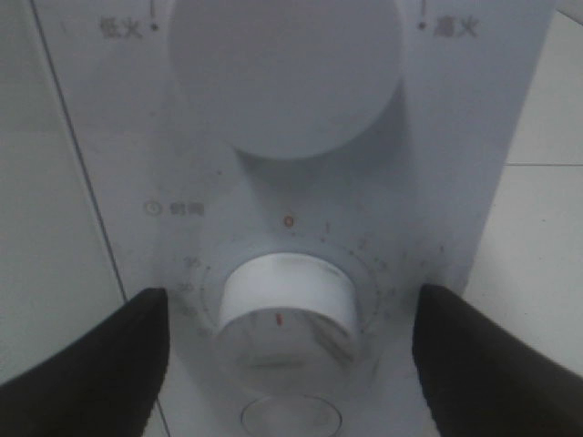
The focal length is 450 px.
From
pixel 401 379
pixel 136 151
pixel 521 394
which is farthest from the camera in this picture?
pixel 401 379

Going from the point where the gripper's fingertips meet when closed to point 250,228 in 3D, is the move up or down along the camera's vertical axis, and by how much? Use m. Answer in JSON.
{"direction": "up", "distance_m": 0.024}

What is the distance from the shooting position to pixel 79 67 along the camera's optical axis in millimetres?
89

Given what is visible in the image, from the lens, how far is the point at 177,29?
6.7 centimetres

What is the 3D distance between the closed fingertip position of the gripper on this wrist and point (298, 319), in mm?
17

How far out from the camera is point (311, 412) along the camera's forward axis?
0.519 ft

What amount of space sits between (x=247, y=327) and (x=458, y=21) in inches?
3.04

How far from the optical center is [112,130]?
0.096 metres

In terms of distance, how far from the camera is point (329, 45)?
6.8 centimetres

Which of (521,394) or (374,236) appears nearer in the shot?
(521,394)

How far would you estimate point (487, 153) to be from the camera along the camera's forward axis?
97 millimetres

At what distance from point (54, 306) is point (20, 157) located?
0.163 ft

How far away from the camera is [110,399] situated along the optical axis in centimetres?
8.4

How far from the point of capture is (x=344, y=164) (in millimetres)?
99

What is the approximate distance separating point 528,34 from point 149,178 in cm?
8.1

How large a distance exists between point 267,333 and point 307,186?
0.036 metres

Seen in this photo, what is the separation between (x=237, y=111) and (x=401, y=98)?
3.4 cm

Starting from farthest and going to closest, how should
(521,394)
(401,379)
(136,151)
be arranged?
(401,379) → (136,151) → (521,394)

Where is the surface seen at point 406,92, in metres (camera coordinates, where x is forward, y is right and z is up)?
(0.089, 0.022, 0.021)

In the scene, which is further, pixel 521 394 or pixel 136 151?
pixel 136 151

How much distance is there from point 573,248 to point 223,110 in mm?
309

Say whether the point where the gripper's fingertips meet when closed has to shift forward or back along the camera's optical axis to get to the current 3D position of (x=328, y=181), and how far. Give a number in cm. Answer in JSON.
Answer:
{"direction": "back", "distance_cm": 1.9}

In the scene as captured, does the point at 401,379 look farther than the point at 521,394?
Yes

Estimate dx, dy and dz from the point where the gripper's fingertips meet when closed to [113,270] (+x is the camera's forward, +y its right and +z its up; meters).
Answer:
(0.001, -0.047, 0.013)

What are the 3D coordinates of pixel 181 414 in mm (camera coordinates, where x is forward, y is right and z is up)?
(162, -39, -76)

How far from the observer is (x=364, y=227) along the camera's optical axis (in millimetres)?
109

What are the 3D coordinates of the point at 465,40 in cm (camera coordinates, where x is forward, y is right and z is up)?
(8.3, 3.1, 2.9)
